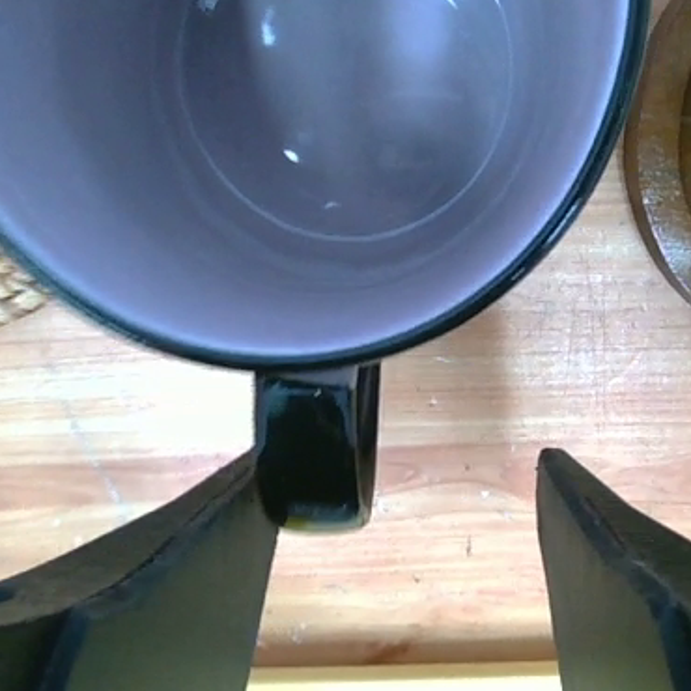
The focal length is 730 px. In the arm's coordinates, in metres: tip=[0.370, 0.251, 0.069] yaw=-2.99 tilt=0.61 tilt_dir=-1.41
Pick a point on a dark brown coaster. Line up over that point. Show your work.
Dark brown coaster: at (682, 126)
Where the gripper would land: (415, 401)
Error right in the image ≈ 0.062 m
Error up in the image ≈ 0.069 m
Image right, in the arm's axes = (cos(yaw), sin(yaw)) = (cos(-2.99), sin(-2.99)) = (-0.989, -0.151)
Image up, in the arm's axes = (-sin(yaw), cos(yaw)) = (0.151, -0.989)
Move = error right × image right + error up × image up = 0.062 × (-0.989, -0.151) + 0.069 × (0.151, -0.989) = (-0.051, -0.078) m
Goal = tip + move = (0.370, 0.251) + (-0.051, -0.078) = (0.319, 0.173) m
Distance to move = √((-0.051)² + (-0.078)²) = 0.093 m
Lined up before the move (within 0.02 m)? 0.093 ≥ 0.02, so no
